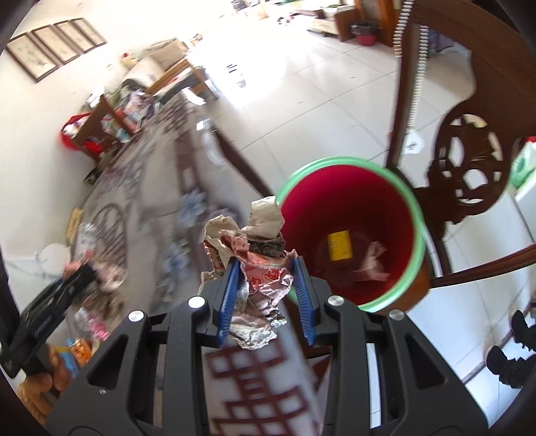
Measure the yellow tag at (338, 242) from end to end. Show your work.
Actual span ≈ 5.5 cm
Edges: (337, 231), (342, 260)
Span in the image = √((342 - 337)² + (260 - 231)²) = 29 px
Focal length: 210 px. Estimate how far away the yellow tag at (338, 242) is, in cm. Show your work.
Distance = focal length · actual span / span in the image = 210 · 5.5 / 29 = 39.8 cm
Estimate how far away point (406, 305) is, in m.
0.370
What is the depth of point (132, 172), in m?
0.467
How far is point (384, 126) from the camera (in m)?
1.021
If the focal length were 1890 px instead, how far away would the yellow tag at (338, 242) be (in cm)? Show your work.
Distance = focal length · actual span / span in the image = 1890 · 5.5 / 29 = 358.4 cm
